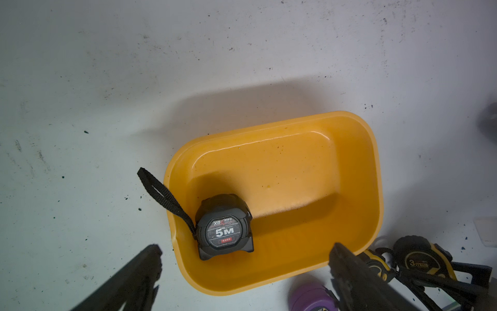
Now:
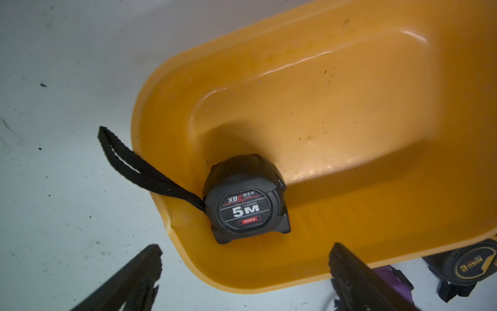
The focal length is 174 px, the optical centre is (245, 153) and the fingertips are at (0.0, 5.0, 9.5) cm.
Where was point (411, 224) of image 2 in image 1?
[328, 245]
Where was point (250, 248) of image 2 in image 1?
[224, 265]
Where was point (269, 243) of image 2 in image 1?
[238, 260]
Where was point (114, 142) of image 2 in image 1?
[150, 178]
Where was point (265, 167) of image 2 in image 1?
[240, 202]
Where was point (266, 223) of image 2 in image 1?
[237, 242]
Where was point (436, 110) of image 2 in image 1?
[339, 175]
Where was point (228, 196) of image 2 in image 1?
[214, 220]
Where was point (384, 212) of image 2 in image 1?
[314, 238]
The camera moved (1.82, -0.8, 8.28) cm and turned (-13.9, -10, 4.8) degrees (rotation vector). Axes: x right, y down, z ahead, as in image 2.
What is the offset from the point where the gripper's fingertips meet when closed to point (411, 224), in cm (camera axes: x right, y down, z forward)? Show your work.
In image 1: (328, 245)
Lens distortion: small
Corrected for the turn = (328, 245) rotated by (13.9, 10, -4.8) degrees = (365, 194)
Parallax in x = 365 - 411 = -46 px
Pixels from centre = 365 - 245 = 120 px
Depth = (focal length · move right - pixels from centre · move ahead) / parallax = (174 · 1.82 - 120 · 8.28) / (-46) = (316.68 - 993.6) / (-46) = -676.92 / (-46) = 14.7 cm
Right of the camera ≈ 14.0 cm
Down from the camera ≈ 5.6 cm
From the fingertips = (right, down, depth) - fingertips = (14.0, 5.6, 14.7) - (0.0, 5.0, 9.5) = (14.0, 0.6, 5.2) cm
Between the fingers? no
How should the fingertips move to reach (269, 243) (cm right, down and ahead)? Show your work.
In image 1: (238, 260)
Lens distortion: small
Corrected for the turn = (238, 260) rotated by (13.9, 10, -4.8) degrees = (274, 208)
Parallax in y = 208 - 243 = -35 px
Pixels from centre = 208 - 153 = 55 px
Depth = (focal length · move down - pixels from centre · move ahead) / parallax = (174 · (-0.8) - 55 · 8.28) / (-35) = (-139.2 - 455.4) / (-35) = -594.6 / (-35) = 17.0 cm
Right of the camera ≈ 2.4 cm
Down from the camera ≈ 8.2 cm
From the fingertips = (right, down, depth) - fingertips = (2.4, 8.2, 17.0) - (0.0, 5.0, 9.5) = (2.4, 3.2, 7.5) cm
Between the fingers? no
